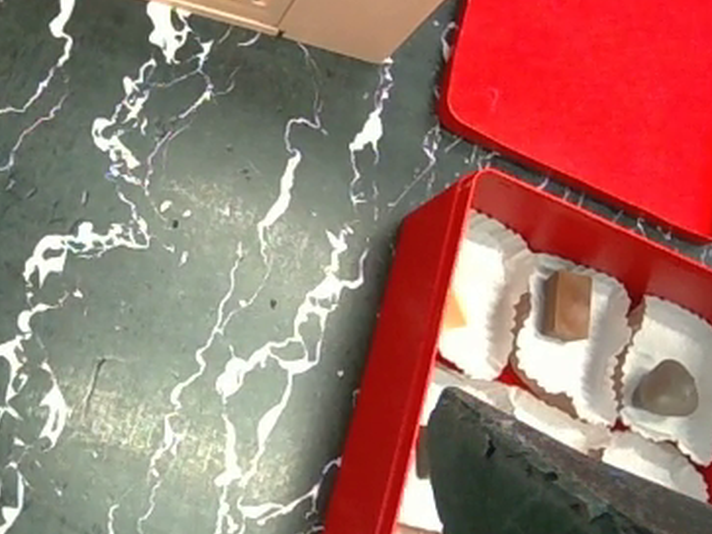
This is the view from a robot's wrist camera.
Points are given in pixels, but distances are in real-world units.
The spot at pixel (134,53) and the spot at pixel (40,187) sit about 9 centimetres from each other.
The range from the camera to the spot at pixel (101,456) is 37 centimetres.
Taking depth into account, the spot at pixel (357,354) and the spot at pixel (53,226) are 17 centimetres apart.
